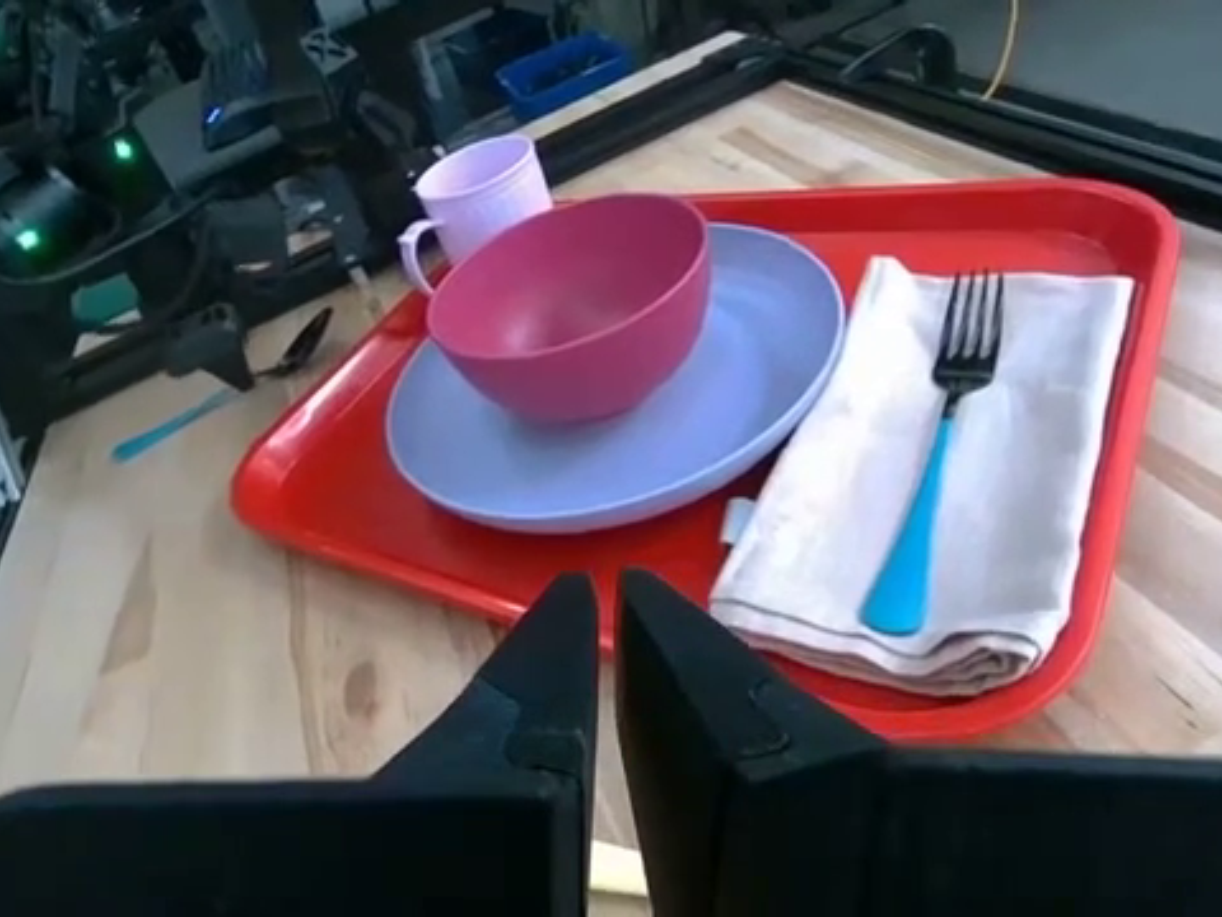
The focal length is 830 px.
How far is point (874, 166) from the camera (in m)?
0.564
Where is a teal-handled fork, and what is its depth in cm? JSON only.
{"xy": [971, 332], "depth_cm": 39.3}
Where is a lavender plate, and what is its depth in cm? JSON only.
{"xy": [523, 475], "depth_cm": 43.2}
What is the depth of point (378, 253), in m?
0.716
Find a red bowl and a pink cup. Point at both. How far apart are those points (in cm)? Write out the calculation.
Red bowl: pixel (563, 317), depth ≈ 48.6 cm
Pink cup: pixel (484, 189), depth ≈ 52.9 cm
Gap in the image plane ≈ 10.2 cm
Depth gap = 52.9 - 48.6 = 4.3 cm
Straight-line distance = sqrt(gap in the image plane^2 + depth gap^2) = sqrt(10.2^2 + 4.3^2) = 11.1 cm
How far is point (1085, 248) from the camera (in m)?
0.426
